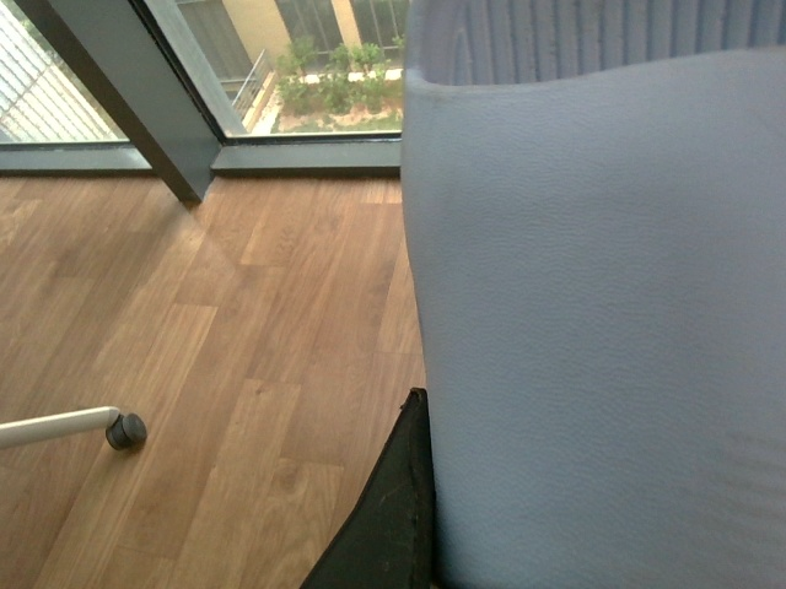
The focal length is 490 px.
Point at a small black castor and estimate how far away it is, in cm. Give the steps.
Position in the image: (127, 435)
Edge pixels: (106, 436), (144, 426)
Apparent span = sqrt((144 - 106)^2 + (436 - 426)^2) = 39 px
Real span ≈ 5.9 cm
Depth = focal length * real span / apparent span = 490 * 5.9 / 39 = 74.1 cm
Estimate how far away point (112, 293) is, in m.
0.971
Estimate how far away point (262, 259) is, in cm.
94.8
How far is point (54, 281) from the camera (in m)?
1.022
